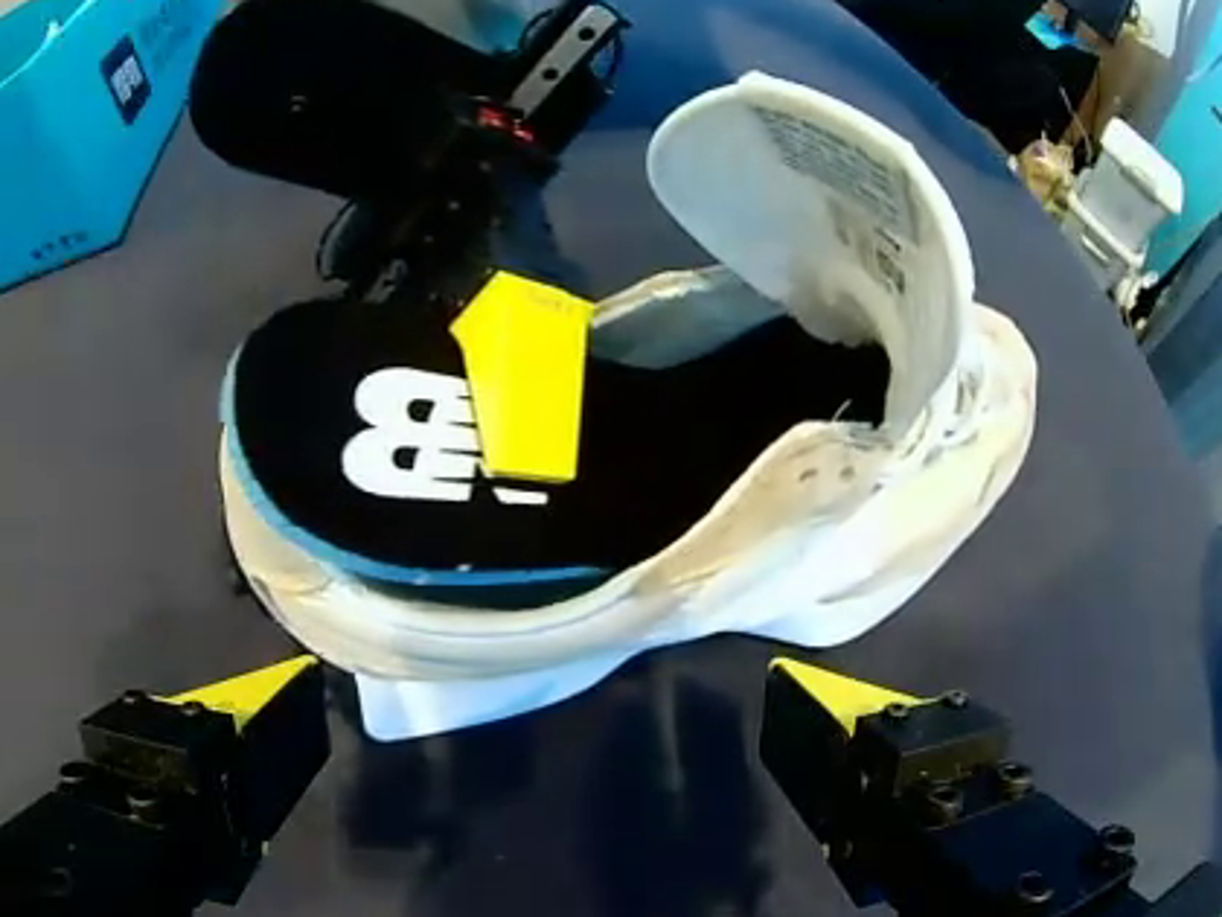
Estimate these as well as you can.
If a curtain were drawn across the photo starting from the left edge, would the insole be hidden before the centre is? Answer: Yes
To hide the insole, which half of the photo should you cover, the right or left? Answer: Left
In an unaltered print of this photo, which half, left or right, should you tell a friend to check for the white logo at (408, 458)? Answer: Left
